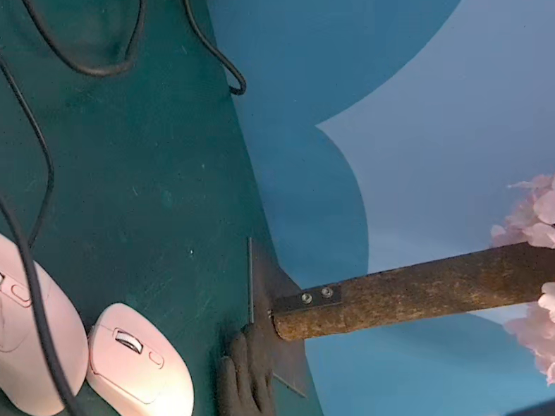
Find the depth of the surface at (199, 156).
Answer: Roughly 49.4 centimeters.
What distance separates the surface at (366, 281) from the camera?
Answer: Roughly 52.6 centimeters.
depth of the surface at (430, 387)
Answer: Roughly 64.4 centimeters.
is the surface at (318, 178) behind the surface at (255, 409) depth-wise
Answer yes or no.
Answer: Yes.
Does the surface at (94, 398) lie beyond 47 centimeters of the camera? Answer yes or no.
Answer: No.
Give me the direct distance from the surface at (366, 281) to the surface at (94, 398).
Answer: Roughly 32.4 centimeters.
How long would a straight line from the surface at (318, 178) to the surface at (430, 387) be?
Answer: Roughly 27.5 centimeters.
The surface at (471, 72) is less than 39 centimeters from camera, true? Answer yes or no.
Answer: No.
